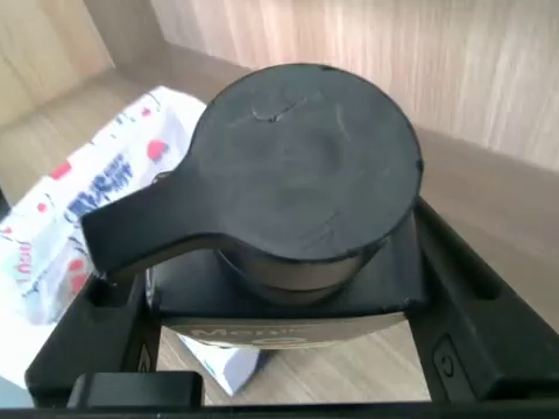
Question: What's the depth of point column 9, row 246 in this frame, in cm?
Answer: 34.9 centimeters

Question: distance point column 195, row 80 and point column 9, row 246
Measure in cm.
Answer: 50.5 centimeters

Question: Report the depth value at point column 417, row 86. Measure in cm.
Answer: 48.6 centimeters

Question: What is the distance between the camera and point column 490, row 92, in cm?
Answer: 42.6 centimeters

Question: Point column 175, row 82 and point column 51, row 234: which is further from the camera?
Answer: point column 175, row 82

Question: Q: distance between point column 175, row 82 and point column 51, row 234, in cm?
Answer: 45.4 centimeters

